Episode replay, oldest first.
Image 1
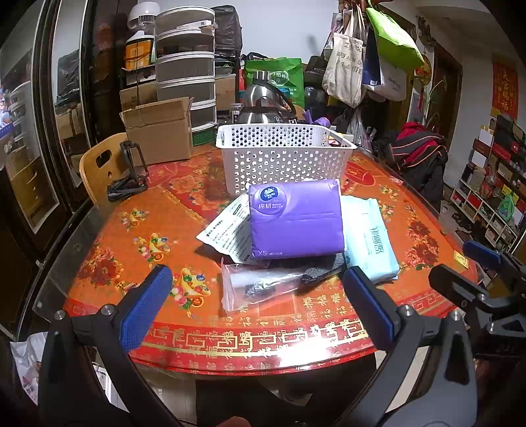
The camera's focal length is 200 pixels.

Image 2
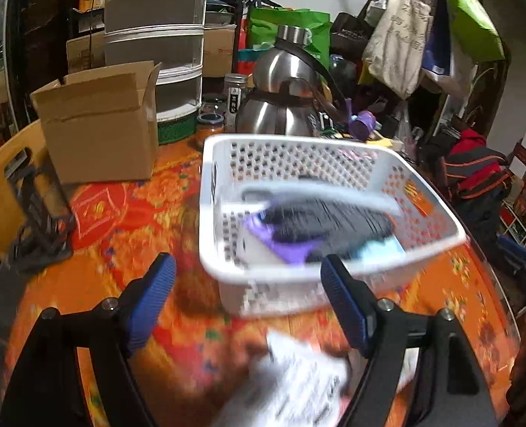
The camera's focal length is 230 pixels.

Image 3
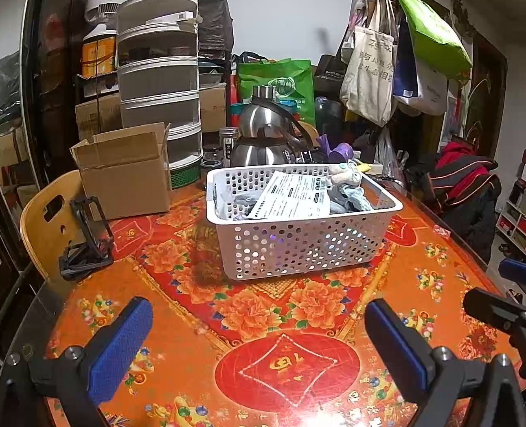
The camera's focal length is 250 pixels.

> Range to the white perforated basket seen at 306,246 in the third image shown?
approximately 0.349 m
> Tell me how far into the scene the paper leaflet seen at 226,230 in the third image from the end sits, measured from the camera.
approximately 0.315 m
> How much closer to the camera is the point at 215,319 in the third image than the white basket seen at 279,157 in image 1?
0.057 m
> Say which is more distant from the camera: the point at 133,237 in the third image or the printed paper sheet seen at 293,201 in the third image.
the point at 133,237 in the third image
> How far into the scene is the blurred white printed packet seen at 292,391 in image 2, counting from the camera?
approximately 0.161 m
